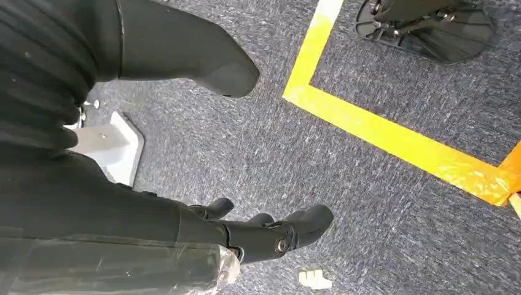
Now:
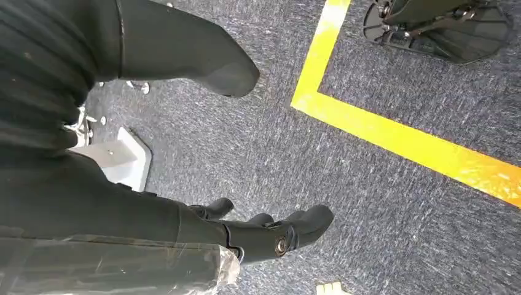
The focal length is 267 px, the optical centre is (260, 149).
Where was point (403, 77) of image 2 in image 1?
[392, 74]
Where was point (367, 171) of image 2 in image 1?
[352, 164]
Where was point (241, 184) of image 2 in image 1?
[231, 172]
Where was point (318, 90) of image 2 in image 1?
[310, 83]
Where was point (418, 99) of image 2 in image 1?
[404, 96]
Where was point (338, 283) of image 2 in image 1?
[320, 271]
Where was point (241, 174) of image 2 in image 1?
[232, 163]
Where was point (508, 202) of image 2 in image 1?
[480, 198]
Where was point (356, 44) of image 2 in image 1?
[348, 39]
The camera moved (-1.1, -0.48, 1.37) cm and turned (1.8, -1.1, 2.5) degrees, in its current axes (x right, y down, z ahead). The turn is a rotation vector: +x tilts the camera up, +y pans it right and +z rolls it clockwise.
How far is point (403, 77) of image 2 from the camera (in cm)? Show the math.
Same point in image 1: (392, 74)
Lens distortion: small
Corrected for the turn = (392, 74) rotated by (-1.8, 1.1, -2.5) degrees = (394, 77)
Parallax in x = 394 − 403 = -9 px, too small to triangulate
Depth by eye ≈ 48.3 cm
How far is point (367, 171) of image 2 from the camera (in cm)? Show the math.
Same point in image 1: (352, 164)
Lens distortion: small
Corrected for the turn = (352, 164) rotated by (-1.8, 1.1, -2.5) degrees = (359, 168)
Parallax in x = 359 − 367 = -8 px, too small to triangulate
Depth by eye ≈ 53.8 cm
